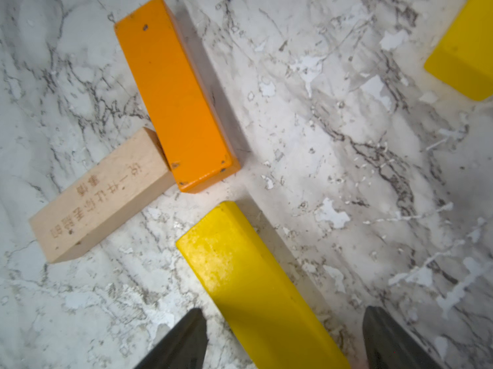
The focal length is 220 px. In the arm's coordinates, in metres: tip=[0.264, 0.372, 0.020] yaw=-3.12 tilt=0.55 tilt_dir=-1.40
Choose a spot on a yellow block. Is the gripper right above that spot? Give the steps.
Yellow block: pixel (297, 356)
Going straight down, the gripper lands at: (281, 322)
Gap right in the picture ≈ 0.007 m
Gap up in the picture ≈ -0.012 m
Picture right, in the arm's axes = (cos(yaw), sin(yaw)) = (cos(-3.12), sin(-3.12)) = (-1.000, -0.022)
Picture up, in the arm's axes = (-sin(yaw), cos(yaw)) = (0.022, -1.000)
Move = gap right × picture right + gap up × picture up = 0.007 × (-1.000, -0.022) + (-0.012) × (0.022, -1.000) = (-0.007, 0.012) m
Target = tip + move = (0.264, 0.372) + (-0.007, 0.012) = (0.257, 0.384) m
Length of the move = √((-0.007)² + 0.012²) = 0.014 m
Lined up (within 0.02 m)? 0.014 < 0.02, so yes
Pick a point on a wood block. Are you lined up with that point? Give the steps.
Wood block: pixel (131, 176)
Going straight down, the gripper lands at: (281, 322)
Gap right in the picture ≈ -0.071 m
Gap up in the picture ≈ 0.060 m
Picture right, in the arm's axes = (cos(yaw), sin(yaw)) = (cos(-3.12), sin(-3.12)) = (-1.000, -0.022)
Picture up, in the arm's axes = (-sin(yaw), cos(yaw)) = (0.022, -1.000)
Move = gap right × picture right + gap up × picture up = -0.071 × (-1.000, -0.022) + 0.060 × (0.022, -1.000) = (0.072, -0.058) m
Target = tip + move = (0.264, 0.372) + (0.072, -0.058) = (0.336, 0.314) m
Length of the move = √(0.072² + (-0.058)²) = 0.092 m
Lined up (within 0.02 m)? 0.092 ≥ 0.02, so no
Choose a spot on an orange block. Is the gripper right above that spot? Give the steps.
Orange block: pixel (197, 151)
Going straight down, the gripper lands at: (281, 322)
Gap right in the picture ≈ -0.039 m
Gap up in the picture ≈ 0.069 m
Picture right, in the arm's axes = (cos(yaw), sin(yaw)) = (cos(-3.12), sin(-3.12)) = (-1.000, -0.022)
Picture up, in the arm's axes = (-sin(yaw), cos(yaw)) = (0.022, -1.000)
Move = gap right × picture right + gap up × picture up = -0.039 × (-1.000, -0.022) + 0.069 × (0.022, -1.000) = (0.041, -0.068) m
Target = tip + move = (0.264, 0.372) + (0.041, -0.068) = (0.305, 0.304) m
Length of the move = √(0.041² + (-0.068)²) = 0.079 m
Lined up (within 0.02 m)? 0.079 ≥ 0.02, so no
